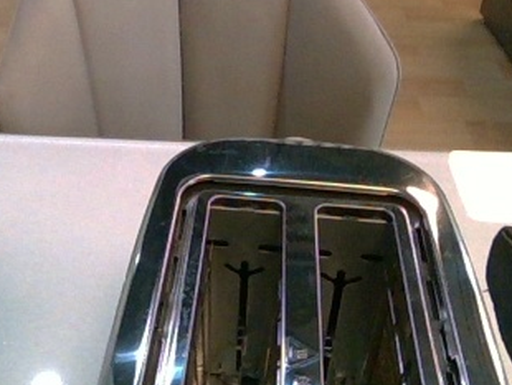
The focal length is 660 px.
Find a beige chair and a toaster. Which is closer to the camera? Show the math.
Beige chair: at (195, 17), depth ≈ 88.1 cm
Toaster: at (294, 323), depth ≈ 26.7 cm
Compare the depths: 26.7 < 88.1
Answer: toaster
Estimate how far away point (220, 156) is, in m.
0.359
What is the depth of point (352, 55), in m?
0.818
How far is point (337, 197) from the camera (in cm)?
33.3
